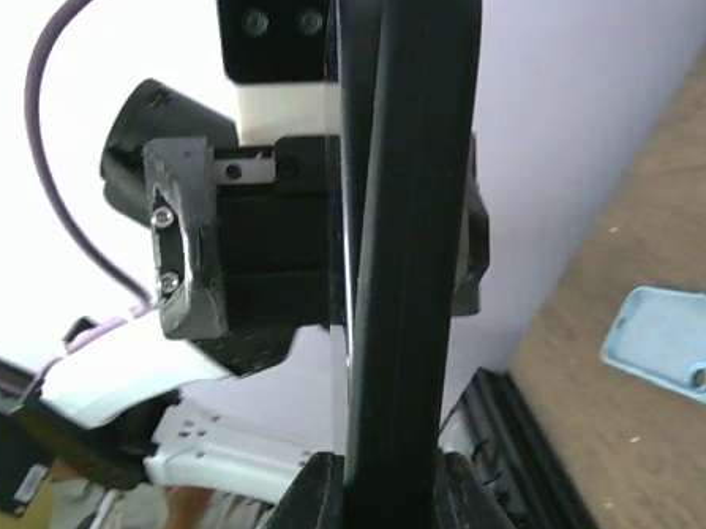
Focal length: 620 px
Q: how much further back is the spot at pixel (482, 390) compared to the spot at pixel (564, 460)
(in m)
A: 0.230 m.
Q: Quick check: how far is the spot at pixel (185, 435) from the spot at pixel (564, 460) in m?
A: 0.336 m.
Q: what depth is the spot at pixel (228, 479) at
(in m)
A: 0.504 m.
